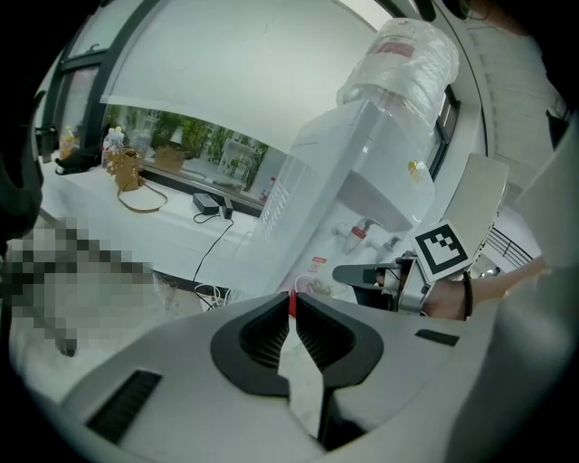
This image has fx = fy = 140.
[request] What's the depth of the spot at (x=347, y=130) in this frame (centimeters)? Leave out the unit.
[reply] 13.9
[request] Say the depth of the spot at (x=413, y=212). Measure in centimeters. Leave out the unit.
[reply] 22.9
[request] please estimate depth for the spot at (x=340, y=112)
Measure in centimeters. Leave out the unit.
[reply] 16.1
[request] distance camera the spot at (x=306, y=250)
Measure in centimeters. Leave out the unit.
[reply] 25.1
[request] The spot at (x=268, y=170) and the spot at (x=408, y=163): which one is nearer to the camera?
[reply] spot at (x=408, y=163)
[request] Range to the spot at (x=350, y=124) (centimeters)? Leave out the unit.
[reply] 13.6
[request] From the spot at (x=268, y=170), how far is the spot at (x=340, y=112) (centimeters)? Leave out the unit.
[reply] 76.8
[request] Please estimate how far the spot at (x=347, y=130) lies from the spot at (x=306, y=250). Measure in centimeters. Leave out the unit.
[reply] 20.0
